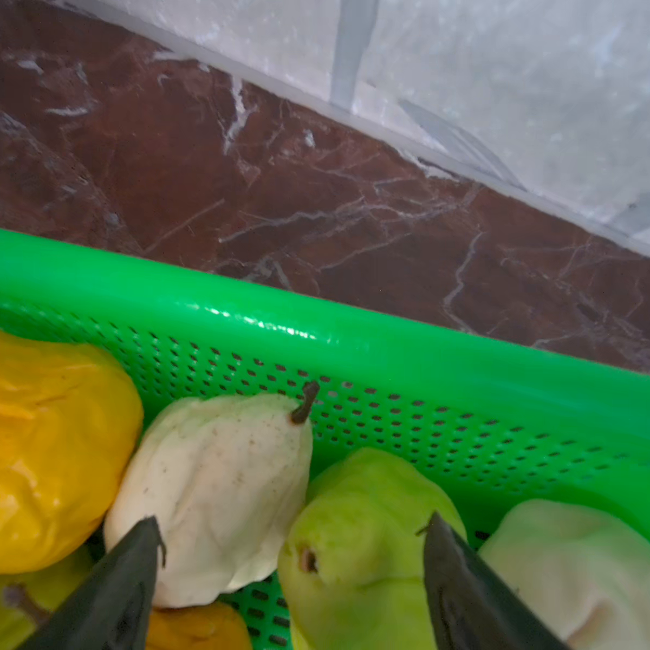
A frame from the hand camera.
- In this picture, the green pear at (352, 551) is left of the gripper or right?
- I'm going with right.
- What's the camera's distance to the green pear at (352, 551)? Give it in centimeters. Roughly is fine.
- I'd say 10 centimetres.
